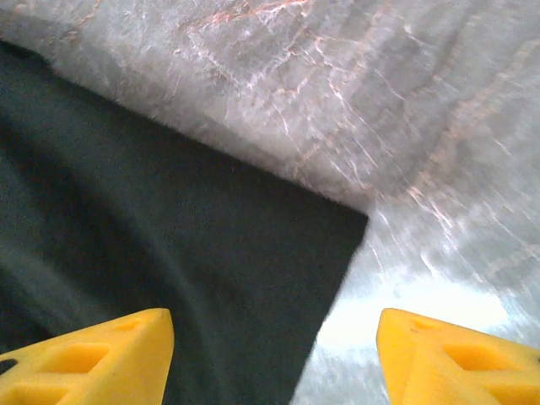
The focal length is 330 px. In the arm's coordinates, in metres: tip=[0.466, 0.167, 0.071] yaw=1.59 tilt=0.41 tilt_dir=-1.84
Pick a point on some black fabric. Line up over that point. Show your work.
Black fabric: pixel (126, 218)
Where the gripper would land: (316, 255)
Error right in the picture ≈ -0.077 m
Error up in the picture ≈ 0.011 m
Picture right, in the arm's axes = (cos(yaw), sin(yaw)) = (cos(1.59), sin(1.59)) = (-0.019, 1.000)
Picture up, in the arm's axes = (-sin(yaw), cos(yaw)) = (-1.000, -0.019)
Move = error right * picture right + error up * picture up = -0.077 * (-0.019, 1.000) + 0.011 * (-1.000, -0.019) = (-0.010, -0.077) m
New position = tip + move = (0.466, 0.167) + (-0.010, -0.077) = (0.456, 0.090) m
Length of the move = sqrt((-0.010)^2 + (-0.077)^2) = 0.078 m
Lined up before moving (within 0.02 m)? 0.078 >= 0.02, so no
